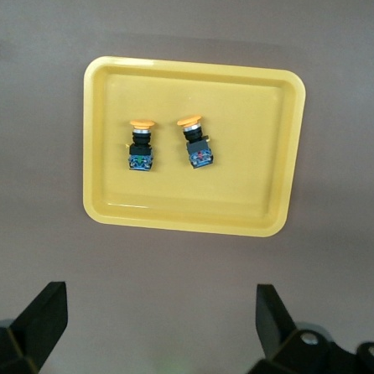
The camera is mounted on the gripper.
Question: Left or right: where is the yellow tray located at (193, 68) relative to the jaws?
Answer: Right

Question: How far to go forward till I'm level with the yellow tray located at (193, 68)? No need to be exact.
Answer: Approx. 34 cm

